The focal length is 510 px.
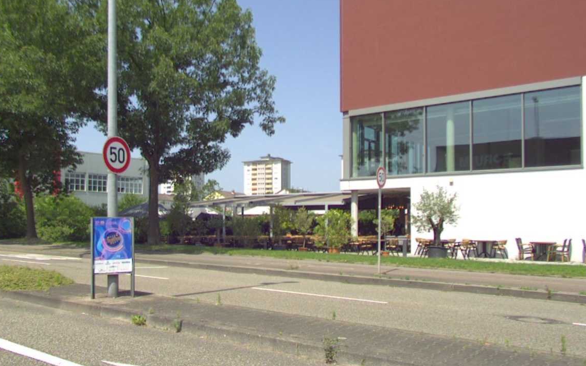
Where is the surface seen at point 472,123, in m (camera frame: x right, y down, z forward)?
(7.88, -2.56, 24.54)

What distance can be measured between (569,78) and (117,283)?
19647 millimetres

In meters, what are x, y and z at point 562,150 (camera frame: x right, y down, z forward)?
(18.99, -2.20, 40.23)

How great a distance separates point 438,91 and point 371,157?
9.62 meters

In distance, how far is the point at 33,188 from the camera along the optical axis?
32260 mm

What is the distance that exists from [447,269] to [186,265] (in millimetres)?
8541

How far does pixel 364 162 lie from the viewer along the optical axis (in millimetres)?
34620

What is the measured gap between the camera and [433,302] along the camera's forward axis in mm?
10525

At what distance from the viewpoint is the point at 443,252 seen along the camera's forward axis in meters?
21.0

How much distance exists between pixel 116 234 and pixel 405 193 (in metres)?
17.7

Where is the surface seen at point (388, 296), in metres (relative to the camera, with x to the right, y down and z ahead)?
(2.01, 2.37, 11.34)

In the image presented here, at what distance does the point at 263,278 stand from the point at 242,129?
9.41 meters

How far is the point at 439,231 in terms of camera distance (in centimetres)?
2110

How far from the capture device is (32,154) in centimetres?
3094

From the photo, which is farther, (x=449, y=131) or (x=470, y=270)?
(x=449, y=131)

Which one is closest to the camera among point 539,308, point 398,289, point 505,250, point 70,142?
point 539,308

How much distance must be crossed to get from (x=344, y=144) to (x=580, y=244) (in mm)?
11220

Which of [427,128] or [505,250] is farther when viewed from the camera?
[427,128]

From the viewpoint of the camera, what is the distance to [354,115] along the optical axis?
2751 centimetres

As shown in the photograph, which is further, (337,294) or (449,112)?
(449,112)

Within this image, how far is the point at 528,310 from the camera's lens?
9.82 meters

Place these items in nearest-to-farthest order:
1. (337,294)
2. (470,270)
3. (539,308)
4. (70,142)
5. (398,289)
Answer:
(539,308) < (337,294) < (398,289) < (470,270) < (70,142)

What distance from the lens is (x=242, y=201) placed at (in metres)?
35.6
